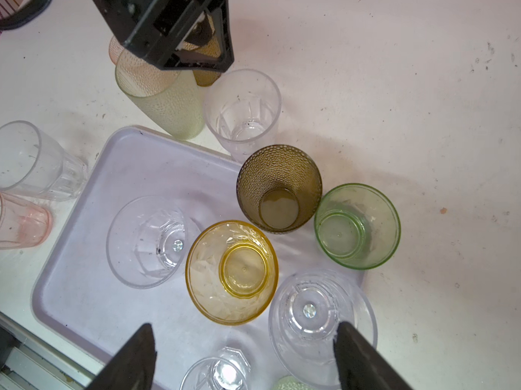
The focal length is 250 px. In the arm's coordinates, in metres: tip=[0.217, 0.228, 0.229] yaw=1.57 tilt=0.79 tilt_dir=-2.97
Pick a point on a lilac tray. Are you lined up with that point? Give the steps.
Lilac tray: pixel (77, 292)
Spot straight below the gripper: (262, 304)
Error right in the picture ≈ -0.249 m
Error up in the picture ≈ 0.003 m
Picture right, in the arm's axes = (cos(yaw), sin(yaw)) = (cos(1.57), sin(1.57)) = (0.001, 1.000)
Picture up, in the arm's axes = (-sin(yaw), cos(yaw)) = (-1.000, 0.001)
Move = error right × picture right + error up × picture up = -0.249 × (0.001, 1.000) + 0.003 × (-1.000, 0.001) = (-0.003, -0.249) m
Target = tip + move = (0.217, 0.228) + (-0.003, -0.249) = (0.214, -0.021) m
Length of the move = √((-0.003)² + (-0.249)²) = 0.249 m
Lined up (within 0.02 m)? 0.249 ≥ 0.02, so no
